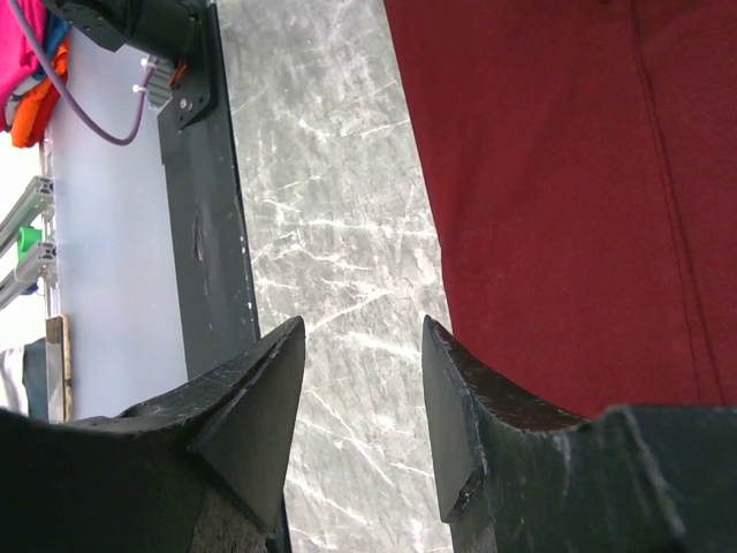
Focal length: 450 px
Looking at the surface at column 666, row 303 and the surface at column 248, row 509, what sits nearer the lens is the surface at column 248, row 509.
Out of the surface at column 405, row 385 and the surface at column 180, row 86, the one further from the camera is the surface at column 180, row 86.
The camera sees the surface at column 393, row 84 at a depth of 12.6 inches.
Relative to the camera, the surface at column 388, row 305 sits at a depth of 12.3 inches.
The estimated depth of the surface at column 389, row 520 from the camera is 12.0 inches.
